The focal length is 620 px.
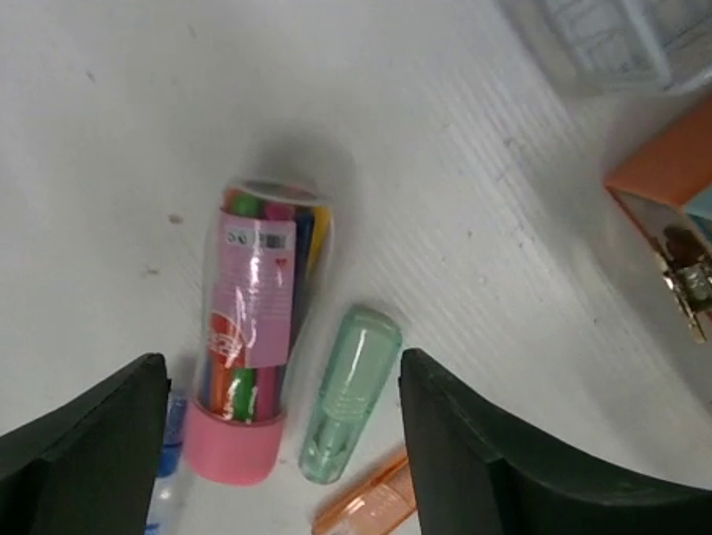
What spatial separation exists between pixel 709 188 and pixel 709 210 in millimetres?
13

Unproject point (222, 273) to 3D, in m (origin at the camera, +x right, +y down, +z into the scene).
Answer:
(-0.051, 0.002, 0.234)

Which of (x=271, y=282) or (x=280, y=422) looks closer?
(x=271, y=282)

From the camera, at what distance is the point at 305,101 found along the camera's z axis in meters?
0.256

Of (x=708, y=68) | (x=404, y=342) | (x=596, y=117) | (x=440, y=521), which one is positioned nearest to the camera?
(x=440, y=521)

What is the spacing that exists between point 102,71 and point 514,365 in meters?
0.218

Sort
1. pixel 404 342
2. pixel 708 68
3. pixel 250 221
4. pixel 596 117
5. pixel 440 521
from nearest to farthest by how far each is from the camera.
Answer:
pixel 440 521
pixel 708 68
pixel 250 221
pixel 596 117
pixel 404 342

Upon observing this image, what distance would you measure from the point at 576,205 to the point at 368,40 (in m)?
0.106

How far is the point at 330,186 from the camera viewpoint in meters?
0.263

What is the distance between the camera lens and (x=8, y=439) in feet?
0.290

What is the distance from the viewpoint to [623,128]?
250 mm

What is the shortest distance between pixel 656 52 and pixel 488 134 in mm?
82

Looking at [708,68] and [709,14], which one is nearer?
[708,68]

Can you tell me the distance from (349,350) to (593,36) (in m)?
0.154

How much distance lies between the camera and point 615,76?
0.223 meters

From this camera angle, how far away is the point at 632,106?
0.248 m

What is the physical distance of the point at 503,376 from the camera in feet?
0.903

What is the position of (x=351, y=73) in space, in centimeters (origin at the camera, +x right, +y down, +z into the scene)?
(-0.2, -7.8, 25.3)

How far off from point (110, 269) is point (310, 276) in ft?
0.343

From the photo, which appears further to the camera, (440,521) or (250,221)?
(250,221)

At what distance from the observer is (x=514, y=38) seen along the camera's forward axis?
24.6 centimetres

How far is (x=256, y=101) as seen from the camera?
258 mm

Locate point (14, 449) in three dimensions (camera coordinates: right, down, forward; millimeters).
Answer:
(-49, 26, 84)
